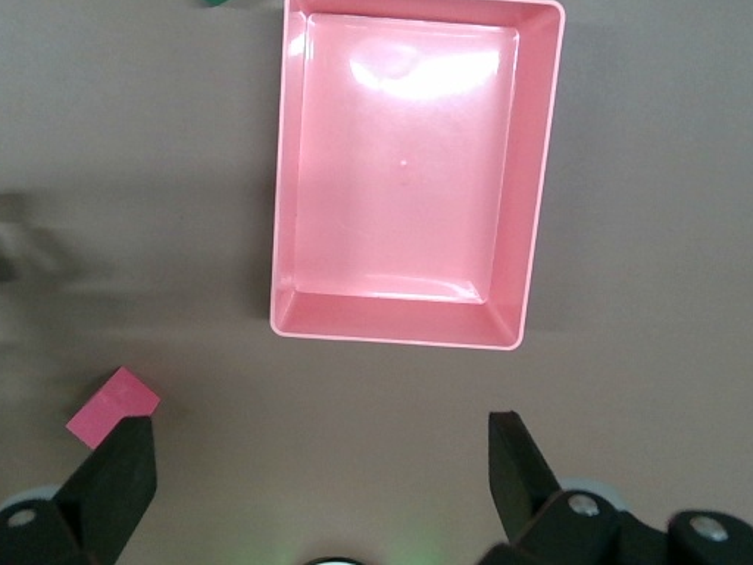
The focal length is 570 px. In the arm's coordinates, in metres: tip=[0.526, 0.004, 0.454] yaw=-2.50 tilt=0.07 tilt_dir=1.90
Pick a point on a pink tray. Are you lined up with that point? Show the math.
Pink tray: pixel (402, 328)
Spot straight below the gripper: (353, 193)
Gap right in the image ≈ 0.048 m
Gap up in the image ≈ -0.128 m
Image right, in the arm's axes = (cos(yaw), sin(yaw)) = (cos(-2.50), sin(-2.50)) = (-0.801, -0.598)
Image up, in the arm's axes = (-sin(yaw), cos(yaw)) = (0.598, -0.801)
Move = gap right × image right + gap up × image up = 0.048 × (-0.801, -0.598) + (-0.128) × (0.598, -0.801) = (-0.115, 0.074) m
Target = tip + move = (0.526, 0.004) + (-0.115, 0.074) = (0.411, 0.078) m
Distance to move = √((-0.115)² + 0.074²) = 0.137 m
Lined up (within 0.02 m)? 0.137 ≥ 0.02, so no
